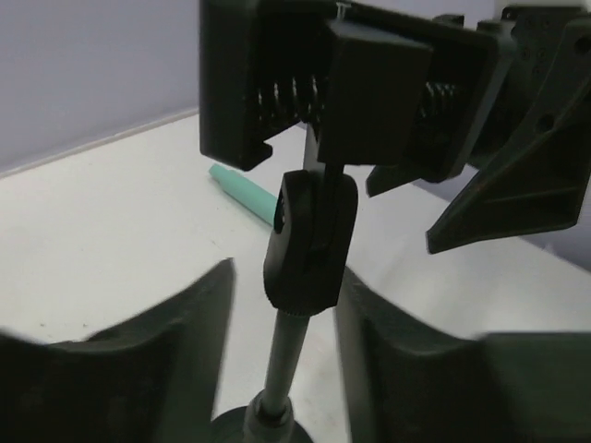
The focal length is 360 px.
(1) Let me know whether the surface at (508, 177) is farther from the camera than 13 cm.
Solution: yes
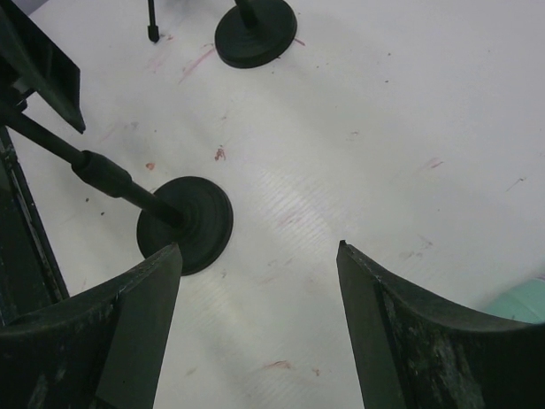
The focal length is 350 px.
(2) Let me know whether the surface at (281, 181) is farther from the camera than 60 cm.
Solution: no
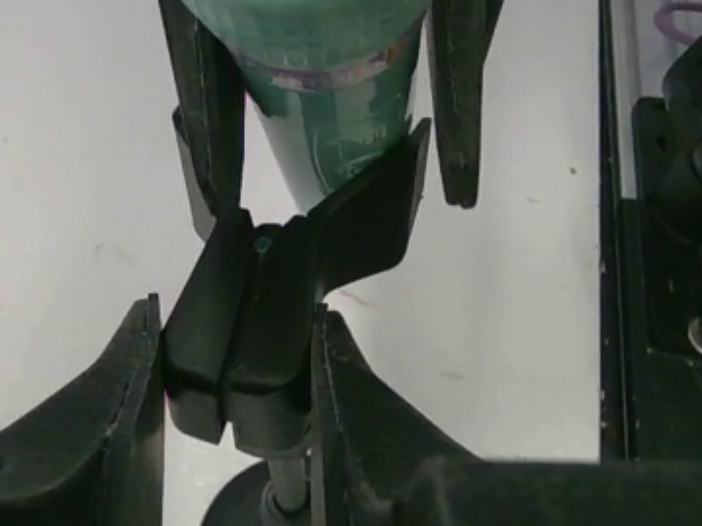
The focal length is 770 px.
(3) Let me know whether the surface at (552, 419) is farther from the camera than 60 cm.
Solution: no
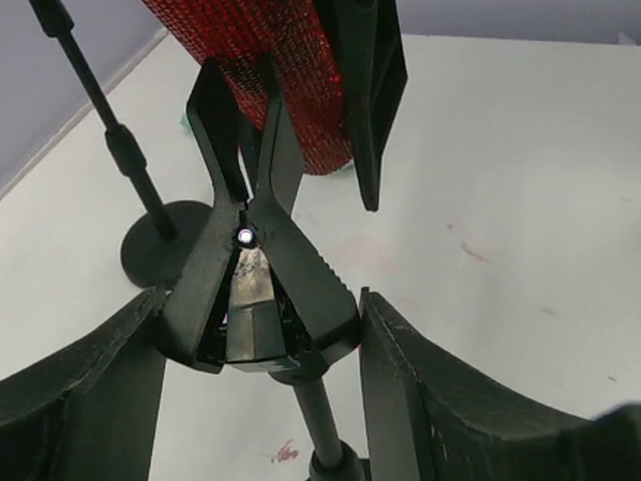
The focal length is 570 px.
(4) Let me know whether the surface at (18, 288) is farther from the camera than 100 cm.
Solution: no
